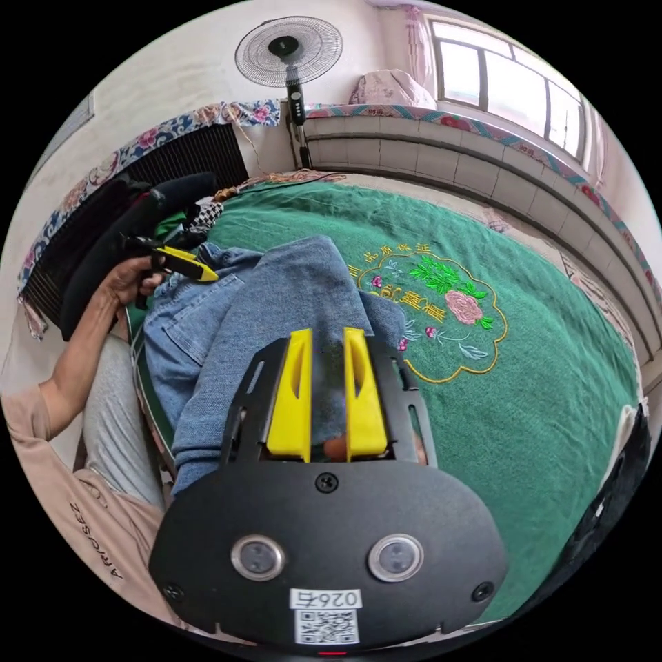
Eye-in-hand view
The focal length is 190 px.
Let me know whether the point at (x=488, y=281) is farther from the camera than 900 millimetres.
No

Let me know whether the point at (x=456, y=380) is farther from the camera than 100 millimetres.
Yes

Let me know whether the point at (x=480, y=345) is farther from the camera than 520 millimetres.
No

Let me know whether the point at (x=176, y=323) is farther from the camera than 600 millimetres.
No

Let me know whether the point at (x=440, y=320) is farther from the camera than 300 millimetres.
Yes

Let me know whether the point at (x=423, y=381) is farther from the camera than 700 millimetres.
No

